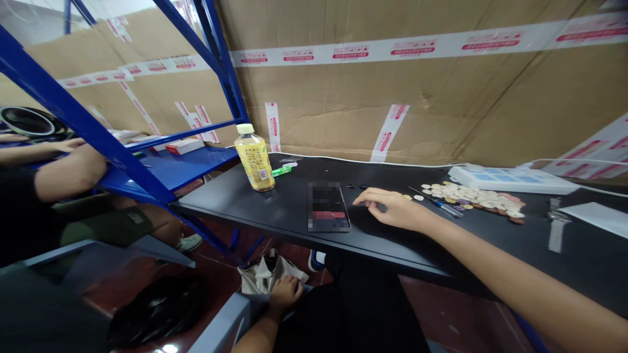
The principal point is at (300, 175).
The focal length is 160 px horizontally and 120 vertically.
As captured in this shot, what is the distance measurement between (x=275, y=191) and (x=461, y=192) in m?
0.449

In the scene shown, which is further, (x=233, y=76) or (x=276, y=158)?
(x=276, y=158)

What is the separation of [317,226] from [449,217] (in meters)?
0.276

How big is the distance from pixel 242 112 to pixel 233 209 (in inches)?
17.06

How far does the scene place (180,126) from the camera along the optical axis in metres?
0.718

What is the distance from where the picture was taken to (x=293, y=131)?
0.567 metres

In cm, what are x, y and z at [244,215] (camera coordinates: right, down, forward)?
(-12.4, 11.6, 34.3)

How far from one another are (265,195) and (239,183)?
0.117 meters

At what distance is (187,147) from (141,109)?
15.25 inches

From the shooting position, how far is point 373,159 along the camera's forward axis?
0.538 metres

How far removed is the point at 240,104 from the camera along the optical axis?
521 millimetres

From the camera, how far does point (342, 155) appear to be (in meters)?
0.565

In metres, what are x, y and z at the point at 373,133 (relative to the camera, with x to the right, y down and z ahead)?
(0.231, -0.177, 0.491)

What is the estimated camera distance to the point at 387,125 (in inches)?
18.43

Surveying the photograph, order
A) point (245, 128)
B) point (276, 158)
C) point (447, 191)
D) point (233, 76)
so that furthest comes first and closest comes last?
point (276, 158) > point (233, 76) > point (447, 191) > point (245, 128)

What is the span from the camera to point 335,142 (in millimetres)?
546

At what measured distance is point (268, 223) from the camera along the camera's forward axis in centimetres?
31.5

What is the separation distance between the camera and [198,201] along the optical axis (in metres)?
0.396

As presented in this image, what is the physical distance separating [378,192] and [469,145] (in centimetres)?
39.1

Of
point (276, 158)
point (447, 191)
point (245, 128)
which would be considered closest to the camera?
point (245, 128)

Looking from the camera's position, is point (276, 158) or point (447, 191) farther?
point (276, 158)

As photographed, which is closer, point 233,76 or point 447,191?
point 447,191

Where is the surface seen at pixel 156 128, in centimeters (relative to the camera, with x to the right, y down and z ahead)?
(-74.4, -31.8, 80.4)
